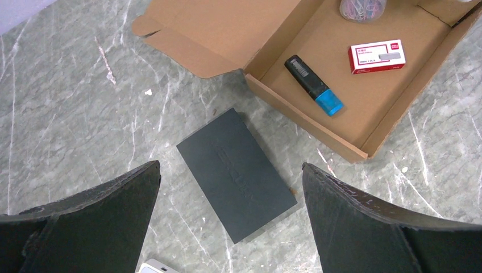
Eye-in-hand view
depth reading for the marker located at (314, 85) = 34.9 cm
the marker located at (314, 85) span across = 2.6 cm
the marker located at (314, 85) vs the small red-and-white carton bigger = The marker
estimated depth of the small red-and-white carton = 34.5 cm
